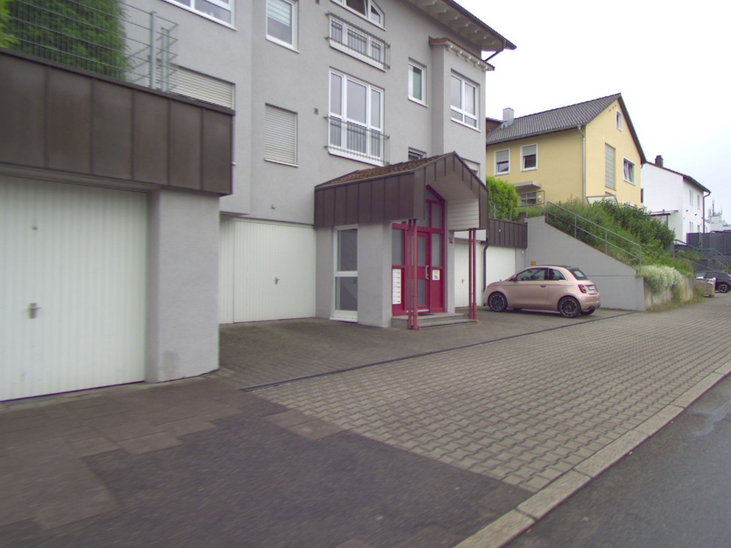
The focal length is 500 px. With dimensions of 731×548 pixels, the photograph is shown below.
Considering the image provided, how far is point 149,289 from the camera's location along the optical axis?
6470 millimetres

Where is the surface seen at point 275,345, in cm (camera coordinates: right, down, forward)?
(-155, 118, 869)

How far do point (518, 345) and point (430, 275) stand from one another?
406cm

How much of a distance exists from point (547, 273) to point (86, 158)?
42.3 feet

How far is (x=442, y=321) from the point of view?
456 inches

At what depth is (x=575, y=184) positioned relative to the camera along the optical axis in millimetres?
26549

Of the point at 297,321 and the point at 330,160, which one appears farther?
the point at 330,160

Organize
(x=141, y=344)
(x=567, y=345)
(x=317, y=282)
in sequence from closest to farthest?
(x=141, y=344) → (x=567, y=345) → (x=317, y=282)

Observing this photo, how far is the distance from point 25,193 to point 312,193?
7.73 meters

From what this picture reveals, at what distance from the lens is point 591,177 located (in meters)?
26.3

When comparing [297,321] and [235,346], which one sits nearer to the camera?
[235,346]

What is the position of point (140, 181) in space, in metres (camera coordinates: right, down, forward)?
(-2.69, -1.07, 6.06)

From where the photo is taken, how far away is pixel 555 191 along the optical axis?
2734cm

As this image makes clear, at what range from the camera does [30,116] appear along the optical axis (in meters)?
5.19

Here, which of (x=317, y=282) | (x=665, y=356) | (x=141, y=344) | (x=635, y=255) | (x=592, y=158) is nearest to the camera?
(x=141, y=344)

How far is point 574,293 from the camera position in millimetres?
14429

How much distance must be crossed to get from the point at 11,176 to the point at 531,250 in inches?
743

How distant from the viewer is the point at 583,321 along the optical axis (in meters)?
13.0

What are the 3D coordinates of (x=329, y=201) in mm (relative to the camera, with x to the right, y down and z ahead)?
(-912, -1759, 12608)

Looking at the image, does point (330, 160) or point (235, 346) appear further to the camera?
point (330, 160)

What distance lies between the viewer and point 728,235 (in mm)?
42370

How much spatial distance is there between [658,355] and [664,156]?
47746 millimetres

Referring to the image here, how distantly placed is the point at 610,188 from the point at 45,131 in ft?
96.2
